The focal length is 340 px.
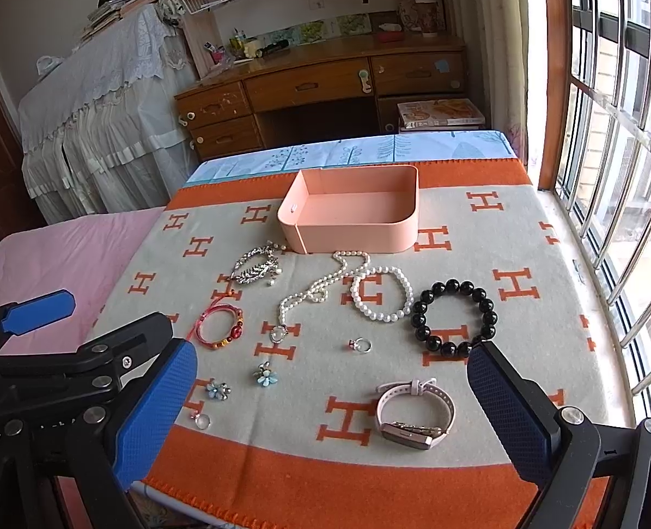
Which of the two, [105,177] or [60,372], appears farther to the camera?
[105,177]

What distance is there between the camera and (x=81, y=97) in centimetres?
126.1

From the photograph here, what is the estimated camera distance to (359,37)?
4.169ft

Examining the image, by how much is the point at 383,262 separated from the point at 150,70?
1.460m

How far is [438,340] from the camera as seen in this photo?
0.296 meters

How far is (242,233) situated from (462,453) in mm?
417

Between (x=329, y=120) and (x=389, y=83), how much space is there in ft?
1.203

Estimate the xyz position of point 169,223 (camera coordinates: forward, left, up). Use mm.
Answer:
(580, 295, 76)

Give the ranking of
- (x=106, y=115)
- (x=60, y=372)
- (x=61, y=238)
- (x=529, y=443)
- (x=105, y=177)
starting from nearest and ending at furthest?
(x=529, y=443), (x=60, y=372), (x=61, y=238), (x=106, y=115), (x=105, y=177)

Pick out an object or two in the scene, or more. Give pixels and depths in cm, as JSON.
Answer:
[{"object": "empty pink tray", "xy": [299, 233], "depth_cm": 41.2}, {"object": "pink watch", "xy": [418, 415], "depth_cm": 26.3}]

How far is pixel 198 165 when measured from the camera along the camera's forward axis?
1.543m

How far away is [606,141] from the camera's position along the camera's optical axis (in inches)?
21.57

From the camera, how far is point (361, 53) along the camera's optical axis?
1.005m

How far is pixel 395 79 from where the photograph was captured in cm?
104.7

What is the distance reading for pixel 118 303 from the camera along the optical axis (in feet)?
1.500

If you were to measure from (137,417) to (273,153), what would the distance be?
67.9cm

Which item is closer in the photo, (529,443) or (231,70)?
(529,443)

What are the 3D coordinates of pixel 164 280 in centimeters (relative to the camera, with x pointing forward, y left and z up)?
(46.9, 24.7, -2.6)
